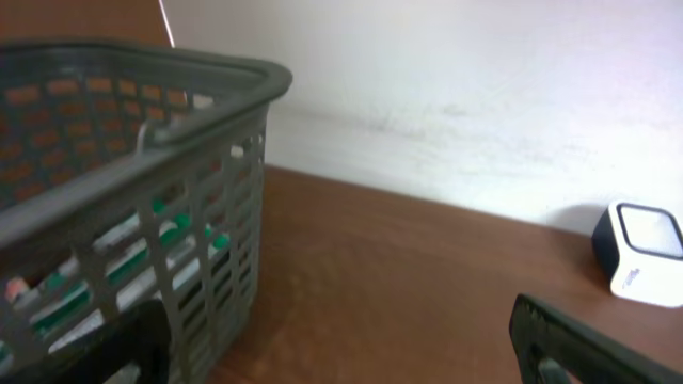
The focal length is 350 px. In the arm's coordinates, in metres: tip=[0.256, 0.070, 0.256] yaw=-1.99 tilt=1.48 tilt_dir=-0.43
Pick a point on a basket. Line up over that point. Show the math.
Basket: at (160, 139)
Spot straight below the gripper: below the image
Error right in the image: about -0.094 m
Error up in the image: about 0.104 m
Image right, in the arm's axes = (cos(yaw), sin(yaw)) = (cos(-1.99), sin(-1.99)) = (-0.407, -0.913)
Image up, in the arm's axes = (-sin(yaw), cos(yaw)) = (0.913, -0.407)
Move = error right * image right + error up * image up = -0.094 * (-0.407, -0.913) + 0.104 * (0.913, -0.407) = (0.133, 0.043) m
Goal = tip + move = (0.256, 0.070) + (0.133, 0.043) = (0.389, 0.113) m
Distance to move = sqrt(0.133^2 + 0.043^2) = 0.140 m
Lined up already (within 0.02 m)? 0.140 >= 0.02, so no
